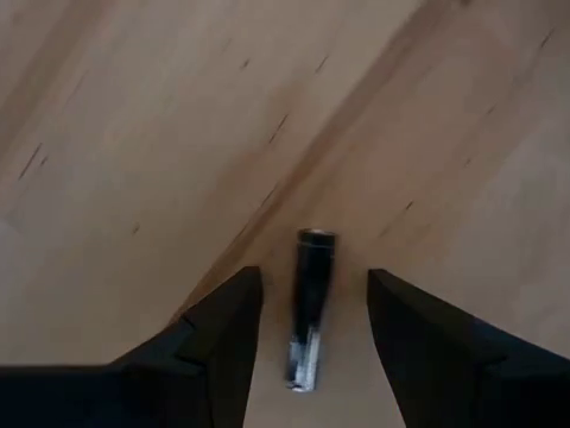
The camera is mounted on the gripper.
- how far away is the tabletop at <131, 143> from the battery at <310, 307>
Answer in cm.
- 6.6 cm
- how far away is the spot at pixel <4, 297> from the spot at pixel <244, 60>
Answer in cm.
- 9.3 cm
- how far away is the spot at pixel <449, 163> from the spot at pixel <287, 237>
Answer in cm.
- 4.9 cm
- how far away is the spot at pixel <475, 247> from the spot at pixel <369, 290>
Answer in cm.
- 3.3 cm
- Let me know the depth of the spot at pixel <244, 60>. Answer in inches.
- 4.0 in
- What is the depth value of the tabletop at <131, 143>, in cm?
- 10.3 cm
